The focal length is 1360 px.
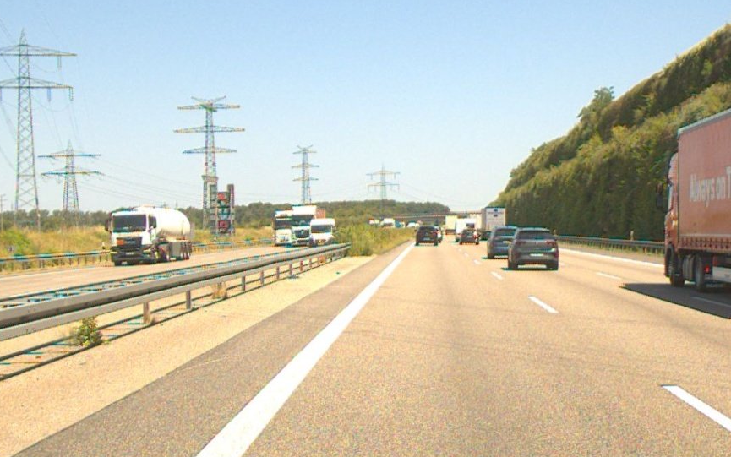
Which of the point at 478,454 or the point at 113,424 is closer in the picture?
the point at 478,454

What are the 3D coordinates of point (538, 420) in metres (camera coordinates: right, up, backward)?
(1.39, -1.47, -10.86)

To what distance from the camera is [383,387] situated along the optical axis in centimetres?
1325

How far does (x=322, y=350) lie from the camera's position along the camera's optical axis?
1717 centimetres

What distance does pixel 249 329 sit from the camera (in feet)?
67.0

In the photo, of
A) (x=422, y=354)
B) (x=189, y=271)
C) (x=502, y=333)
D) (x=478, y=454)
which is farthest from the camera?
(x=189, y=271)

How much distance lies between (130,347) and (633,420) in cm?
871

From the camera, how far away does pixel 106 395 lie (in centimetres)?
1261

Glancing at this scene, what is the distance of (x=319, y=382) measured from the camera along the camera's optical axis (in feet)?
44.6

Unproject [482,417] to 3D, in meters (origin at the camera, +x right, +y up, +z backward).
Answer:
(0.96, -1.47, -11.10)

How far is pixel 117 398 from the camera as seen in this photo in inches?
488

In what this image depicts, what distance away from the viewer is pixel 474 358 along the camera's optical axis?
52.5ft

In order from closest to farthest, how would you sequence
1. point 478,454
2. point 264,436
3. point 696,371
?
point 478,454, point 264,436, point 696,371

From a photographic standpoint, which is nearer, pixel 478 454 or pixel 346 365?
pixel 478 454

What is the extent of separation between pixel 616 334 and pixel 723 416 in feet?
28.2

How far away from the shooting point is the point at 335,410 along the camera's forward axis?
11.5 metres

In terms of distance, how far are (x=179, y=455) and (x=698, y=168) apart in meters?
25.9

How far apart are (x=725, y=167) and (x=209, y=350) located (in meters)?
16.8

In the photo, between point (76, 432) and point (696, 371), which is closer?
point (76, 432)

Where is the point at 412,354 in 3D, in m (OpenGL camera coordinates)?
(0.58, -1.46, -16.63)

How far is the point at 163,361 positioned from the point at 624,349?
5804 millimetres

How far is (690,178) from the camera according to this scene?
112 ft

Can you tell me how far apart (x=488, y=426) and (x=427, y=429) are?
1.59ft
